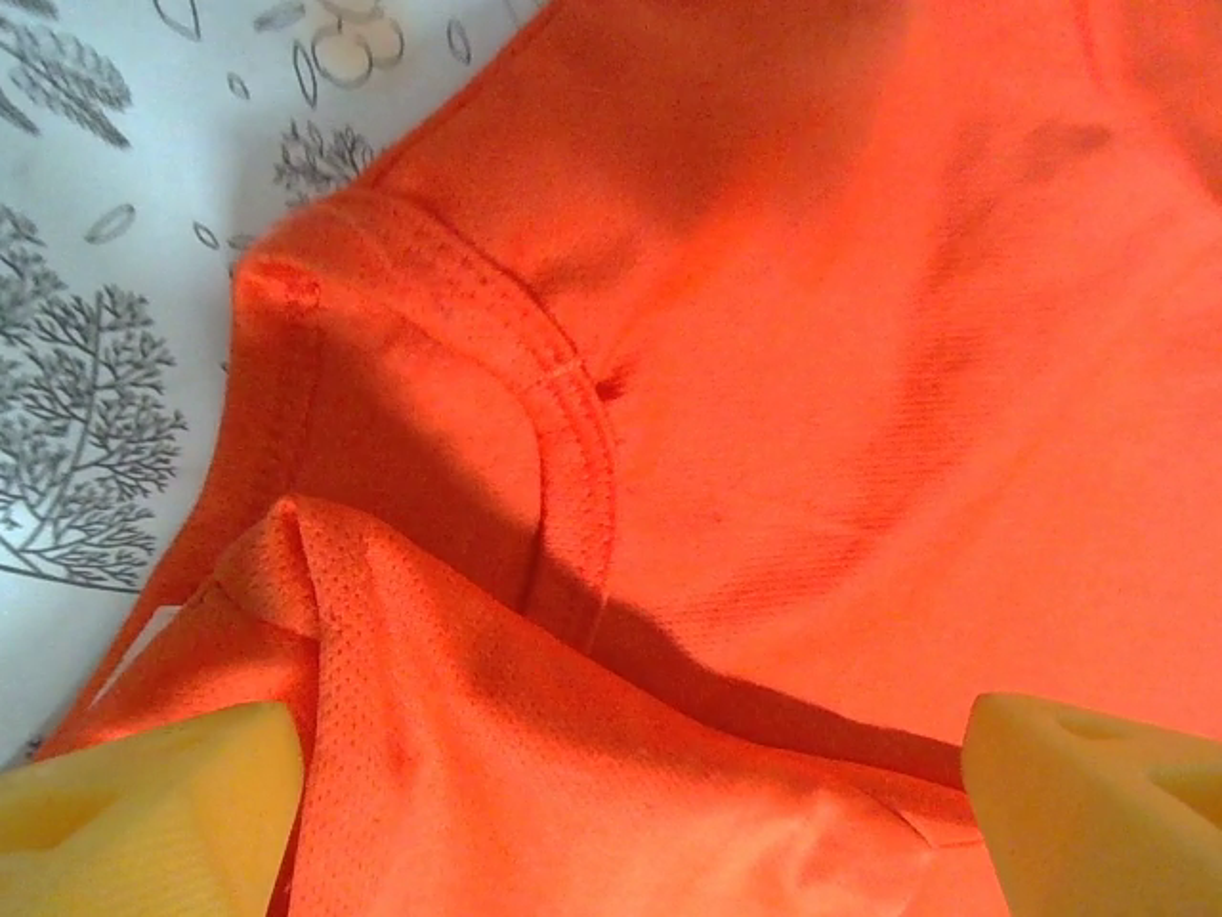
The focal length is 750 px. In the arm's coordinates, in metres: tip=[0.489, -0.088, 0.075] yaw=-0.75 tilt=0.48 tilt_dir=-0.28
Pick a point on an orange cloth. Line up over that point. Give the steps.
Orange cloth: at (753, 371)
Where the gripper would land: (511, 583)
Gap right in the picture: about 0.050 m
Gap up in the picture: about 0.037 m
Picture right, in the arm's axes = (cos(yaw), sin(yaw)) = (cos(-0.75), sin(-0.75)) = (0.732, -0.682)
Picture up, in the arm's axes = (-sin(yaw), cos(yaw)) = (0.682, 0.732)
Move = gap right * picture right + gap up * picture up = 0.050 * (0.732, -0.682) + 0.037 * (0.682, 0.732) = (0.062, -0.007) m
Goal = tip + move = (0.489, -0.088) + (0.062, -0.007) = (0.551, -0.095) m
Length of the move = sqrt(0.062^2 + (-0.007)^2) = 0.062 m
Lined up before moving (within 0.02 m)? 0.062 >= 0.02, so no
